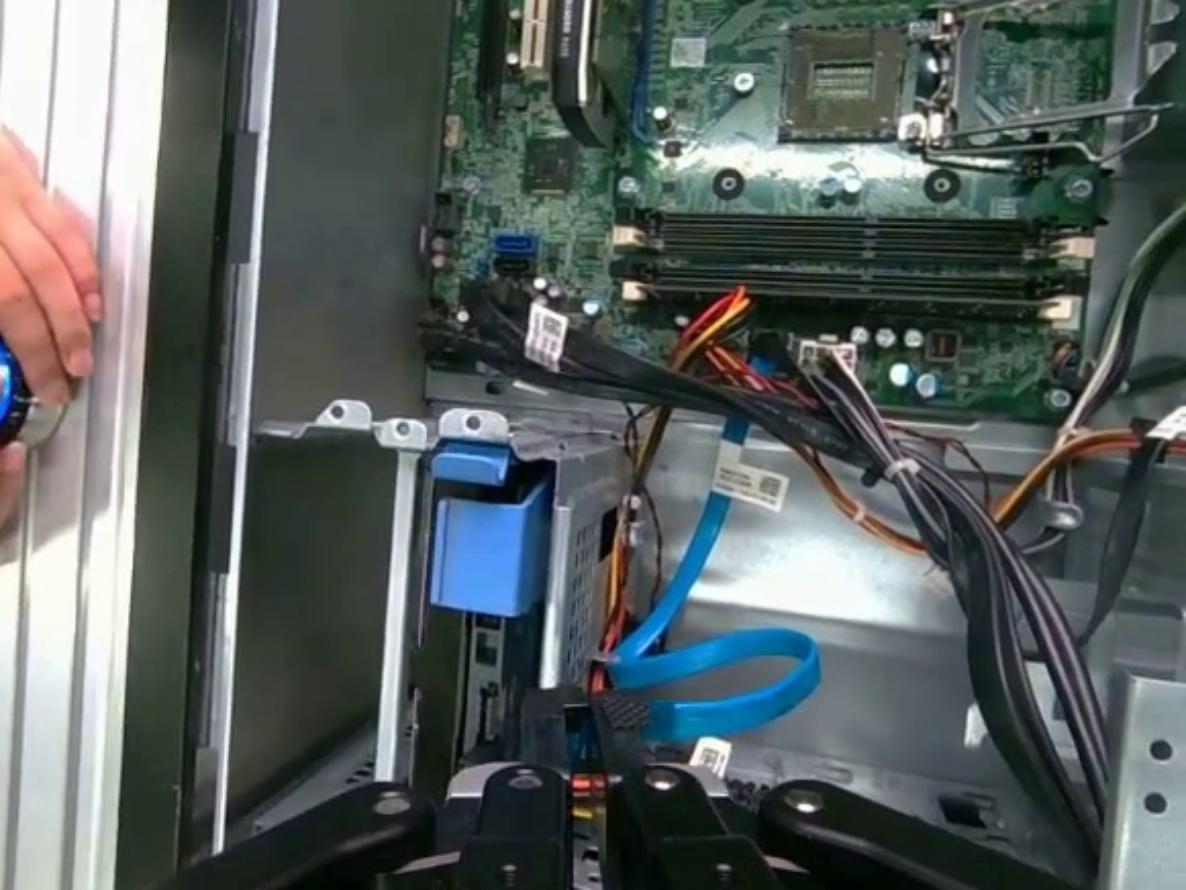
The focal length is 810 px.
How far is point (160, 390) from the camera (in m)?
0.196
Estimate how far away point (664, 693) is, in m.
0.335
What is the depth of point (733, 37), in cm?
30.8
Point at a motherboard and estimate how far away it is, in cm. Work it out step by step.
Location: (862, 121)
Edges: (443, 155), (1107, 169)
Apparent span = sqrt((1107 - 443)^2 + (169 - 155)^2) = 664 px
Real span ≈ 24.4 cm
Distance = focal length * real span / apparent span = 810 * 24.4 / 664 = 29.8 cm
